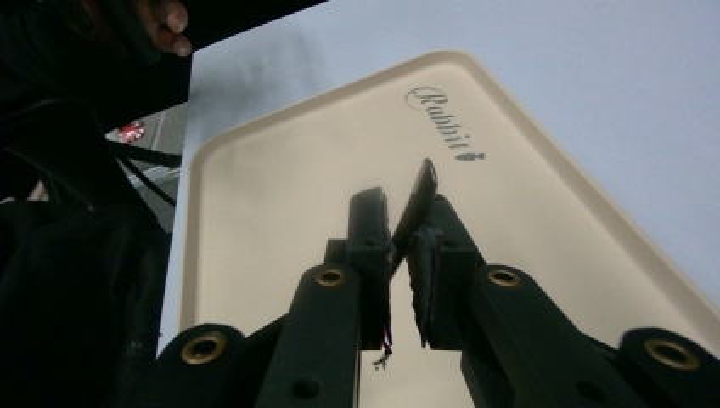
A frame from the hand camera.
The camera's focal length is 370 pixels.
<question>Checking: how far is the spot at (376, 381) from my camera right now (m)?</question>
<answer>0.190m</answer>
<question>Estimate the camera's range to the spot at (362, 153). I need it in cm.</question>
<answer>29.3cm</answer>
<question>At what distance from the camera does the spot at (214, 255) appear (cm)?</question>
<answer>26.9cm</answer>
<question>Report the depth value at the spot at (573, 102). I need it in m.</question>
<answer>0.270m</answer>
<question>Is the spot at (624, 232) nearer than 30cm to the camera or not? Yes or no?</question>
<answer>yes</answer>
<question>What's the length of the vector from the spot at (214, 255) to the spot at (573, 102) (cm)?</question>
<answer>28.7cm</answer>
